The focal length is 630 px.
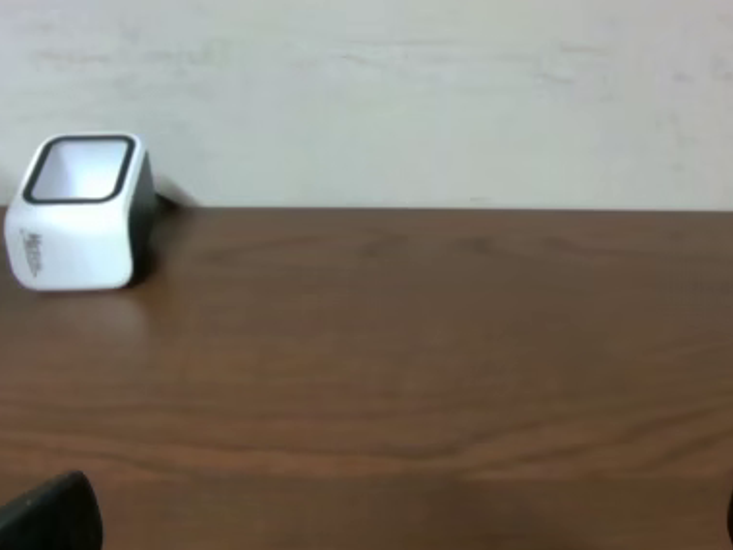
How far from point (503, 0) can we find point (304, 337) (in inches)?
12.48

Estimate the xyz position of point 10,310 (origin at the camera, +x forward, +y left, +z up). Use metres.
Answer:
(0.461, 0.254, -0.026)

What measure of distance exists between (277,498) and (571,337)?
0.218 metres

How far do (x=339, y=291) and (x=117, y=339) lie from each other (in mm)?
155

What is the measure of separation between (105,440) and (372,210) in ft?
1.083

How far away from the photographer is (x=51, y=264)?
459mm

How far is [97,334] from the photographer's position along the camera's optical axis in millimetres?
430

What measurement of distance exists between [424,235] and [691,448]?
28.7 cm

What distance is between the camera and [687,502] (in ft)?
0.939

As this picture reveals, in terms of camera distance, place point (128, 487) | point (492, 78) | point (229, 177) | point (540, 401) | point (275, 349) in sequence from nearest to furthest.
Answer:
point (128, 487)
point (540, 401)
point (275, 349)
point (492, 78)
point (229, 177)

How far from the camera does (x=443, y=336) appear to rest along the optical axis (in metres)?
0.415

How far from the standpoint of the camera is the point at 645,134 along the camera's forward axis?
0.550 m

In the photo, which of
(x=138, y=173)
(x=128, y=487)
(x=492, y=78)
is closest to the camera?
(x=128, y=487)

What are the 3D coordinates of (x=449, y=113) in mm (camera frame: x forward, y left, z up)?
(554, -74, 142)

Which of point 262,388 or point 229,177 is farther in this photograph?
point 229,177

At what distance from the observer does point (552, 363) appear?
385 mm

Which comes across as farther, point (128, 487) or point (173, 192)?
point (173, 192)

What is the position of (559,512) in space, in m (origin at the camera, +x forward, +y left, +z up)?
(0.286, -0.091, -0.111)

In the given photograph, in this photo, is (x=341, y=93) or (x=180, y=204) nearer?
(x=341, y=93)

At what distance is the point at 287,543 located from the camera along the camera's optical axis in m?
0.279

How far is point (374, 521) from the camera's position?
28.7 centimetres

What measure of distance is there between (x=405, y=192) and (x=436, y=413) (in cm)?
28.9

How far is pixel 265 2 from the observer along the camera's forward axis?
1.709 ft
